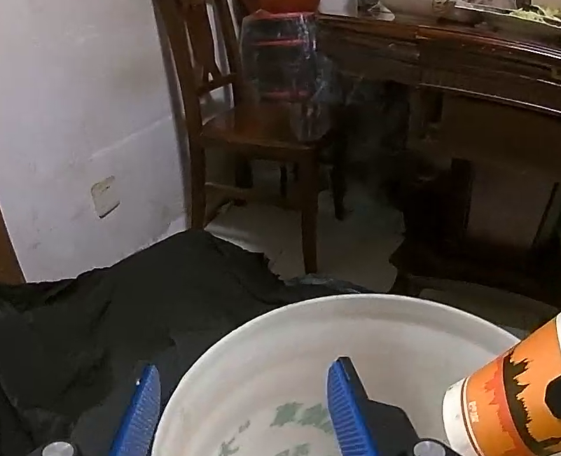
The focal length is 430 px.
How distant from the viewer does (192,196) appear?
1.338 metres

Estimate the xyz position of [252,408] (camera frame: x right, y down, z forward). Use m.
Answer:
(-0.018, 0.127, 0.284)

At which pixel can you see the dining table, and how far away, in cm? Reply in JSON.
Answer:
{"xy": [557, 87], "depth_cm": 40.9}

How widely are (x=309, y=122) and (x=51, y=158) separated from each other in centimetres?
75.7

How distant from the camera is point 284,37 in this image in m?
1.363

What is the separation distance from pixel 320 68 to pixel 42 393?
126.5cm

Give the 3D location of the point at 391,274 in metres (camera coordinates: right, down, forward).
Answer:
(0.321, 0.129, 1.201)

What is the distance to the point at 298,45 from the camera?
1.371 m

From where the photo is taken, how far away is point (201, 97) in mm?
1271

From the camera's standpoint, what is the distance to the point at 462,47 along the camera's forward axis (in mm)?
435

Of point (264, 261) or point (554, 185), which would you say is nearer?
point (554, 185)

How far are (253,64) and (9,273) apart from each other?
105.0 centimetres

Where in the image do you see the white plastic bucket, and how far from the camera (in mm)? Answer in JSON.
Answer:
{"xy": [243, 409], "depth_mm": 277}

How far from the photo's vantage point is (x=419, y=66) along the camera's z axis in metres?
0.466

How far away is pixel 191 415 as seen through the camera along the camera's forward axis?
0.722ft

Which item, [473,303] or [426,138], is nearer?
[426,138]

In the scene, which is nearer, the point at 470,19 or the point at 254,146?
the point at 470,19

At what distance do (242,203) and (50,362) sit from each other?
3.517 feet

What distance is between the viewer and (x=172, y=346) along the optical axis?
0.750 metres
